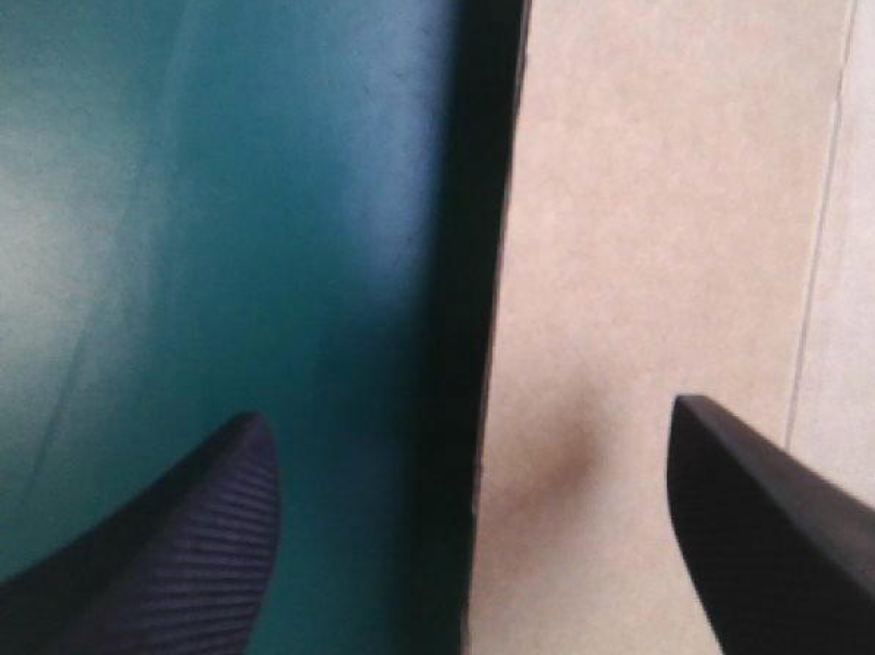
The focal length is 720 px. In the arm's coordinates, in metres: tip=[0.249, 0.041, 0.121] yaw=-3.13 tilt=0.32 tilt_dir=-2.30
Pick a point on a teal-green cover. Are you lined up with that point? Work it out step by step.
Teal-green cover: pixel (222, 172)
Going straight down, the gripper lands at: (425, 384)
Offset right in the image ≈ -0.040 m
Offset up in the image ≈ 0.047 m
Image right, in the arm's axes = (cos(yaw), sin(yaw)) = (cos(-3.13), sin(-3.13)) = (-1.000, -0.012)
Image up, in the arm's axes = (-sin(yaw), cos(yaw)) = (0.012, -1.000)
Move = offset right · image right + offset up · image up = -0.040 · (-1.000, -0.012) + 0.047 · (0.012, -1.000) = (0.041, -0.047) m
Goal = tip + move = (0.249, 0.041) + (0.041, -0.047) = (0.290, -0.006) m
Distance to move = √(0.041² + (-0.047)²) = 0.062 m
Lined up (within 0.02 m)? 0.062 ≥ 0.02, so no
